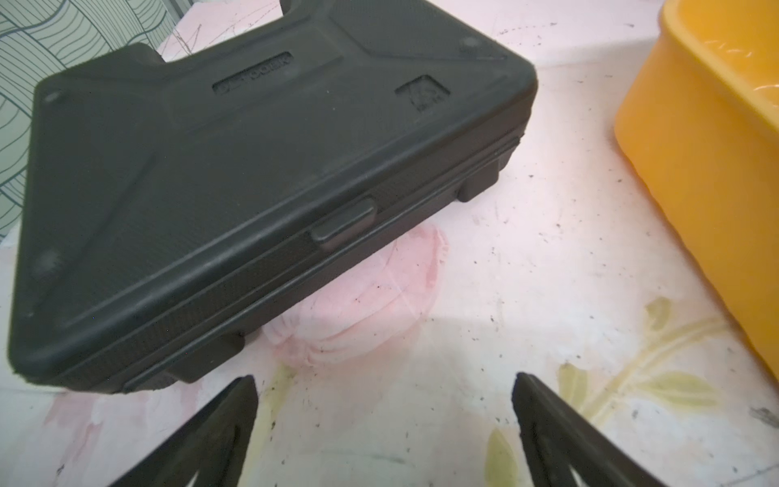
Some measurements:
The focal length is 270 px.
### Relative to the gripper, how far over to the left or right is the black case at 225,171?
Left by 6.4 centimeters.

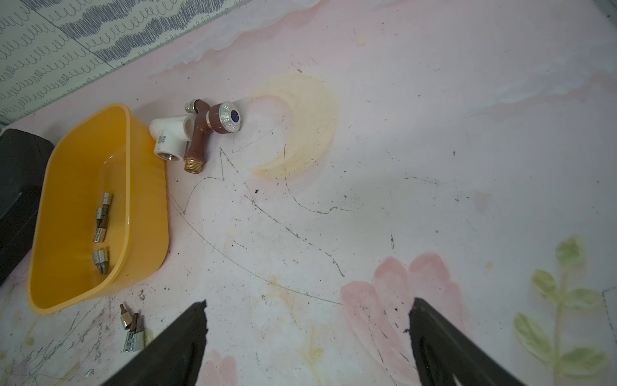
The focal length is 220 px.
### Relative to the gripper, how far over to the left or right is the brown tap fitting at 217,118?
Left by 11.8 centimeters.

